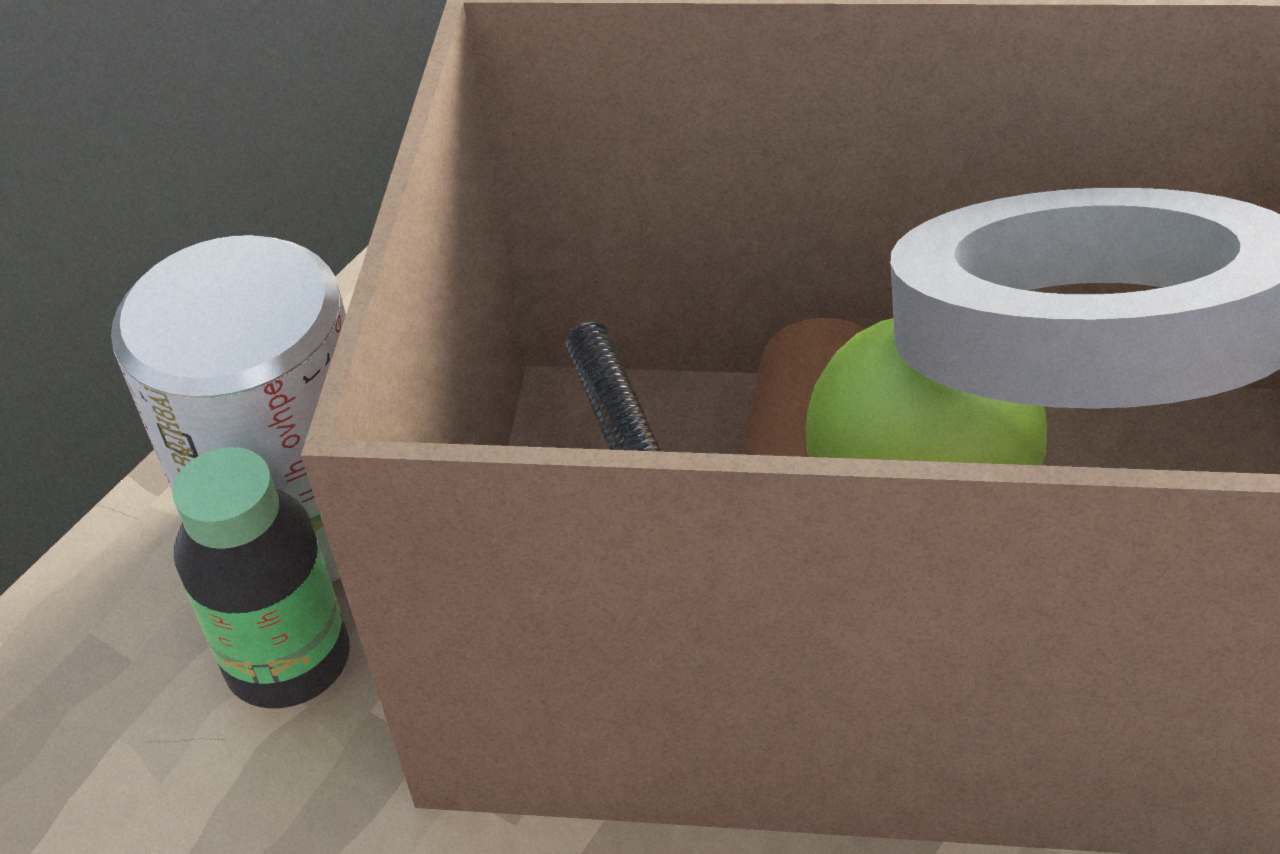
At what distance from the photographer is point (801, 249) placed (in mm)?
627

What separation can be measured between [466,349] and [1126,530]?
0.24 metres

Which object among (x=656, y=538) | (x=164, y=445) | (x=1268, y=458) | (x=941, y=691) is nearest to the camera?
(x=656, y=538)

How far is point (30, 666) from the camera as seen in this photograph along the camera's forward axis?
610 millimetres

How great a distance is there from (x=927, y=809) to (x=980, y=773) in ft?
0.09

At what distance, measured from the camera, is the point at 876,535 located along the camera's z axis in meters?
0.43

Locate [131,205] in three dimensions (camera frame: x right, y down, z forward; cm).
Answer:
(-30.8, -13.4, 106.4)

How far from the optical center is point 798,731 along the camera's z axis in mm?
503

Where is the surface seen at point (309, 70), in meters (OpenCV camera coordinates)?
(-0.218, -0.235, 1.160)

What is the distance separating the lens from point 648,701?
50.0cm

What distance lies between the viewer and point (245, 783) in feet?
1.88

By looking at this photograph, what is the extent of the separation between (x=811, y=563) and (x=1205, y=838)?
6.68 inches

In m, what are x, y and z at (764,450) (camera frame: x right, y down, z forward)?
(0.041, 0.008, 0.574)

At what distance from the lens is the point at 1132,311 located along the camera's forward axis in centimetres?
43.6

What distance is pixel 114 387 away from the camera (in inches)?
43.70

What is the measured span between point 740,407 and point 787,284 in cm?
5.3

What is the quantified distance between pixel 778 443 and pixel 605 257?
0.11 meters

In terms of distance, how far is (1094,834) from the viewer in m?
0.53

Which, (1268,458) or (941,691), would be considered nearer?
(941,691)

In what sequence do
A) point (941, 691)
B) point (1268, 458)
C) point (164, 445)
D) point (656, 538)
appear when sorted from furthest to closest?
point (1268, 458) → point (164, 445) → point (941, 691) → point (656, 538)

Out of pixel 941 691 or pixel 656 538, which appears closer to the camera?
pixel 656 538

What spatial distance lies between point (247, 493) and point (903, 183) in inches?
9.52
